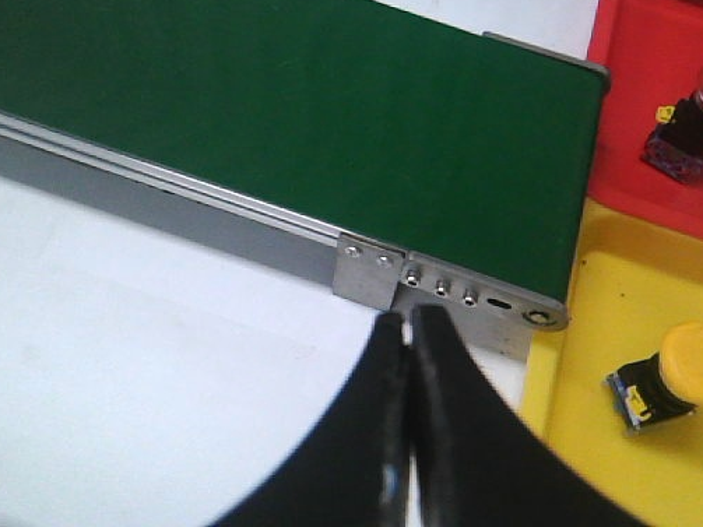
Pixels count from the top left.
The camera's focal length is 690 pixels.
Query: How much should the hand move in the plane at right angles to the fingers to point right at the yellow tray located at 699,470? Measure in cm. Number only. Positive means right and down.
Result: 14.3, 18.9
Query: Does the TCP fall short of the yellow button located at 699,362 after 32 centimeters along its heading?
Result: no
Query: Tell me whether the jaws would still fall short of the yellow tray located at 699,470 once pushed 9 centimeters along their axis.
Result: yes
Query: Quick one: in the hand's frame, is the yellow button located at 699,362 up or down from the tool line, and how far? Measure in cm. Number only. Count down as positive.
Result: 10.9
